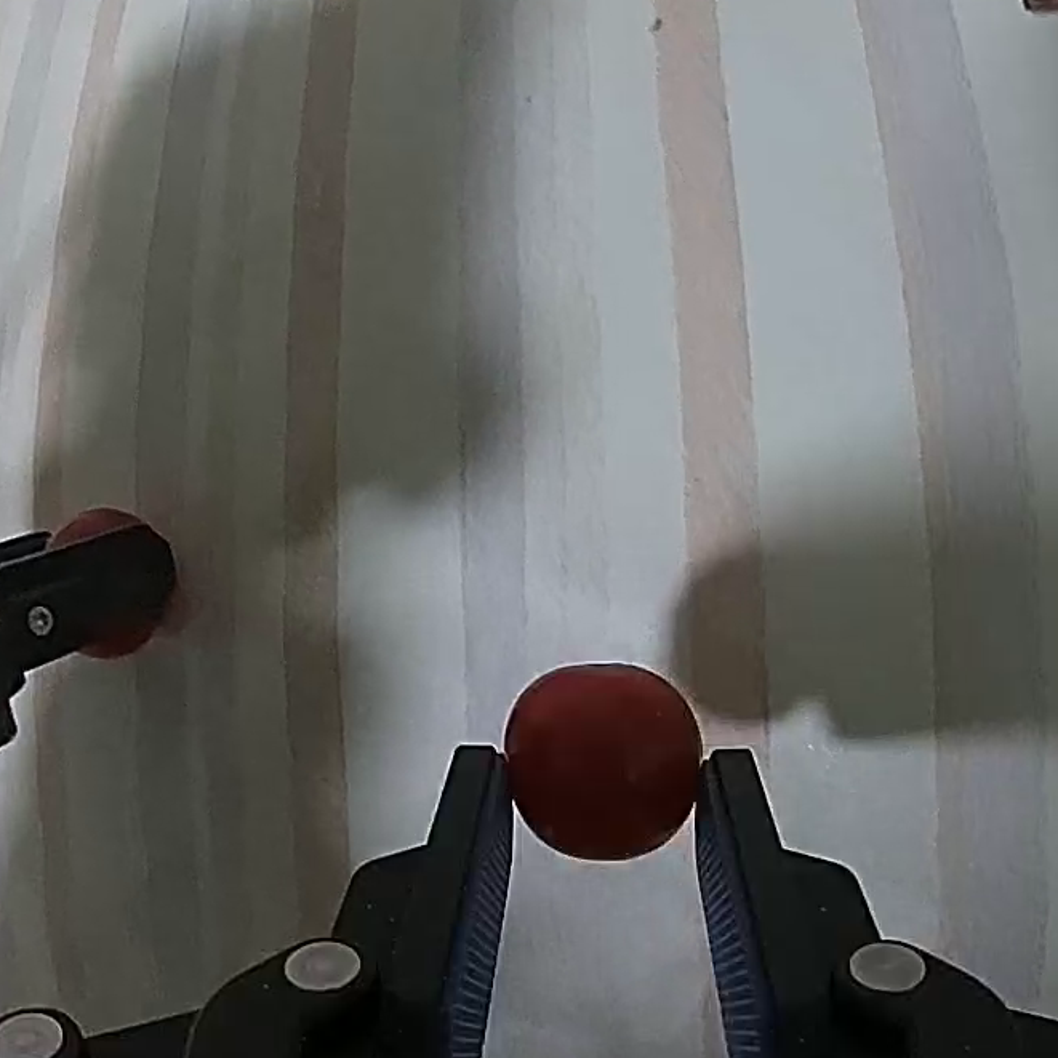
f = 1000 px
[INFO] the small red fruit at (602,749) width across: 2.2 cm.
